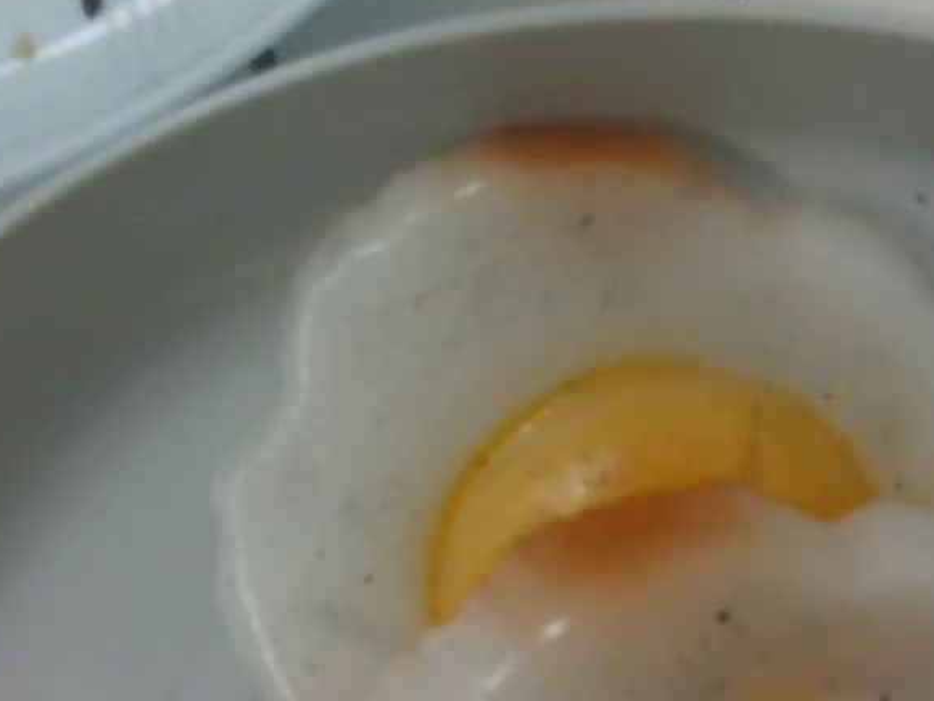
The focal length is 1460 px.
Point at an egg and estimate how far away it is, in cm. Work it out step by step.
Location: (593, 332)
Endpoints: (221, 528), (928, 290)
Apparent size = √((928 − 221)² + (528 − 290)²) = 746 px
Actual size ≈ 6.5 cm
Depth = focal length × actual size / apparent size = 1460 × 6.5 / 746 = 12.7 cm
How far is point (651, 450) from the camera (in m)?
0.12
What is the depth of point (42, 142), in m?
0.12
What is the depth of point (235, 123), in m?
0.12
